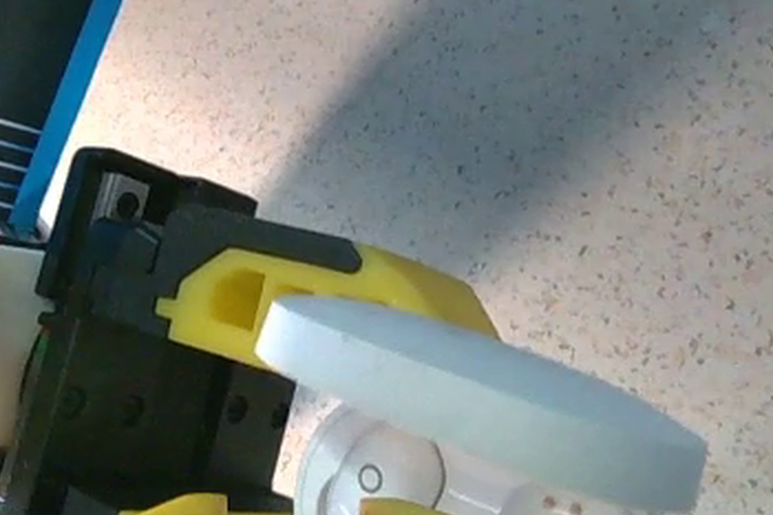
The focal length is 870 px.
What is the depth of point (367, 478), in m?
0.13
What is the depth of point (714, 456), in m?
0.28
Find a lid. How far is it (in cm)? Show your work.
Location: (489, 398)
Edge pixels: (267, 319), (699, 476)
Span in the image = sqrt((699 - 267)^2 + (476 - 319)^2) = 460 px
Actual span: about 5.5 cm
Distance = focal length * actual span / span in the image = 870 * 5.5 / 460 = 10.4 cm
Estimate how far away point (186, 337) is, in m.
0.16
